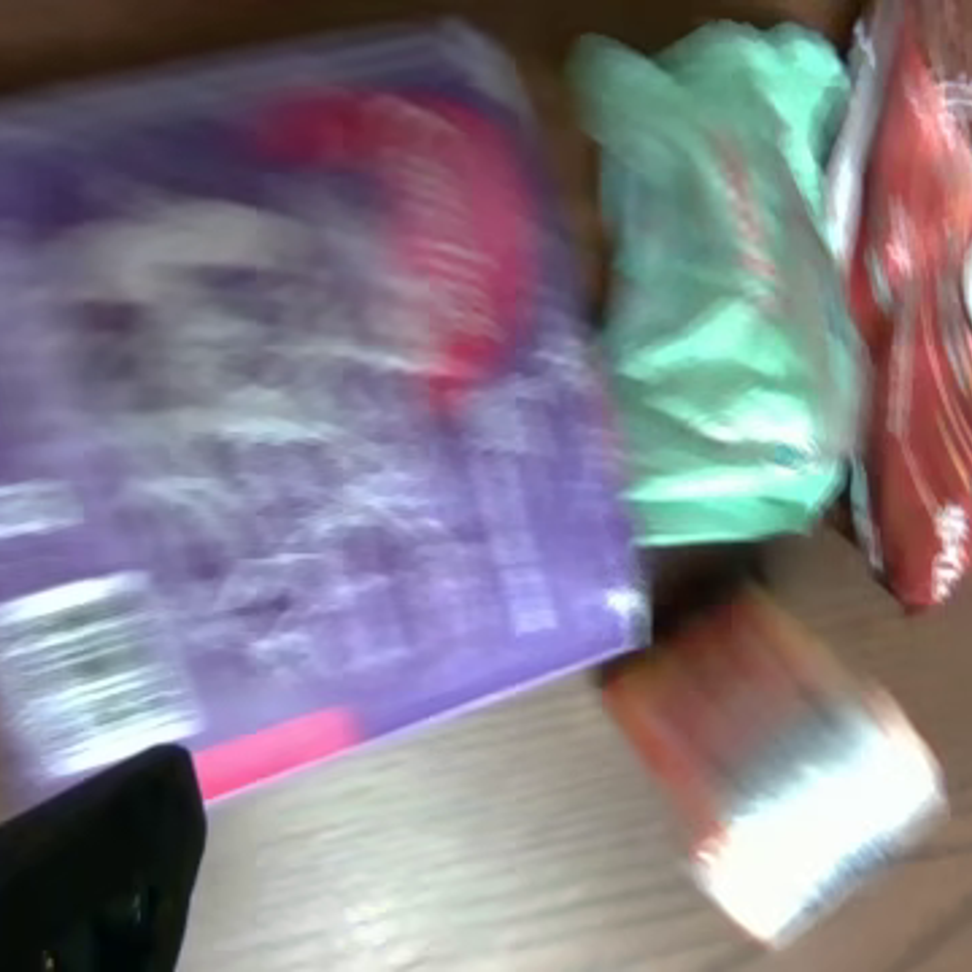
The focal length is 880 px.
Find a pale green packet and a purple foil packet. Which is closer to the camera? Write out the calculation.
Pale green packet: at (706, 120), depth ≈ 18.2 cm
Purple foil packet: at (184, 306), depth ≈ 14.0 cm
Compare the depths: 14.0 < 18.2
Closer to the camera: purple foil packet
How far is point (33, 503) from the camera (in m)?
0.14
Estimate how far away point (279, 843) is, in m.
0.22
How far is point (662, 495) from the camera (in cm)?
18.5
